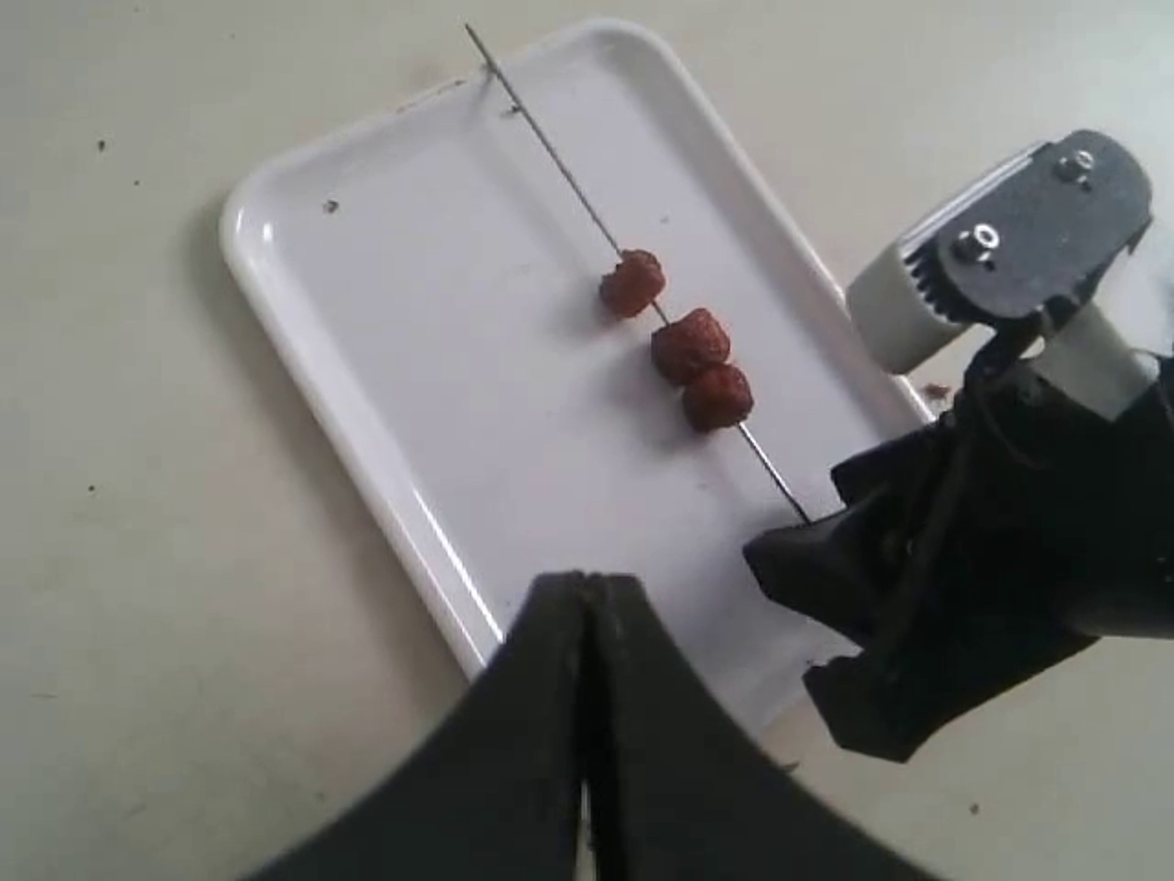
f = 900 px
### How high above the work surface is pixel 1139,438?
17.2 cm

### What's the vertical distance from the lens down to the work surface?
31.9 cm

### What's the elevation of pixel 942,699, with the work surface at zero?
11.5 cm

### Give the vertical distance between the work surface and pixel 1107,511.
16.0 cm

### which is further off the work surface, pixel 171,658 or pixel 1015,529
Pixel 1015,529

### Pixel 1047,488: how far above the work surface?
15.2 cm

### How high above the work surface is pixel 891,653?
11.3 cm

